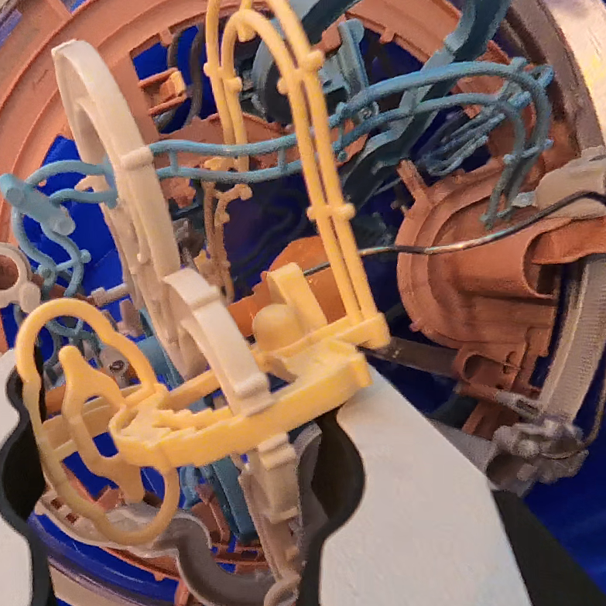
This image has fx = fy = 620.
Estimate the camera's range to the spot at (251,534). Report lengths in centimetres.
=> 14.6
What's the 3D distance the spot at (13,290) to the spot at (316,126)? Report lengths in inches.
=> 3.0
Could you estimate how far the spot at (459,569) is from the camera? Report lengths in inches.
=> 3.1
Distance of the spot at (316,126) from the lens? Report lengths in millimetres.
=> 112
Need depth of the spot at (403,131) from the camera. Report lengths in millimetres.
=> 177
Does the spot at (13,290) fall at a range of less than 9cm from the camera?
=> No
